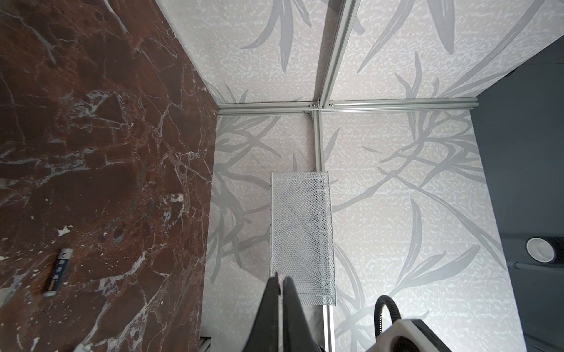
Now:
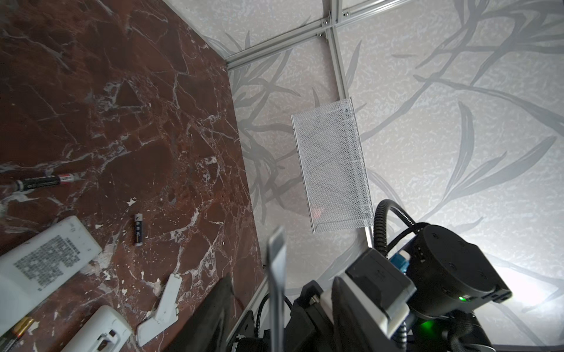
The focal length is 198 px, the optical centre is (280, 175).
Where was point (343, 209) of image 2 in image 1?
[304, 280]
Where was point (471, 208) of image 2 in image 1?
[419, 300]
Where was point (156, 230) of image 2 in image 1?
[82, 274]
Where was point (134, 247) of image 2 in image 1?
[41, 297]
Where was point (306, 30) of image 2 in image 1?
[296, 106]
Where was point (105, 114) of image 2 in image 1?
[77, 120]
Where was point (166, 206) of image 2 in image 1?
[107, 244]
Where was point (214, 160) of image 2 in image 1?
[180, 198]
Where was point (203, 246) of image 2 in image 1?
[136, 304]
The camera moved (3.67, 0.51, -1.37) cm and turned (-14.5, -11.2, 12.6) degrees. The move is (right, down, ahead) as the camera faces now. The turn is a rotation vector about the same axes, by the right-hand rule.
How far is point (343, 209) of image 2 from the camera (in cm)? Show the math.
In image 1: (304, 280)
Lens distortion: small, but non-square pixels can throw off triangulation
Depth ≈ 64.0 cm
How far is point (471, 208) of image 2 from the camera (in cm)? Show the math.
In image 1: (419, 300)
Lens distortion: small, but non-square pixels can throw off triangulation
Depth ≈ 58.6 cm
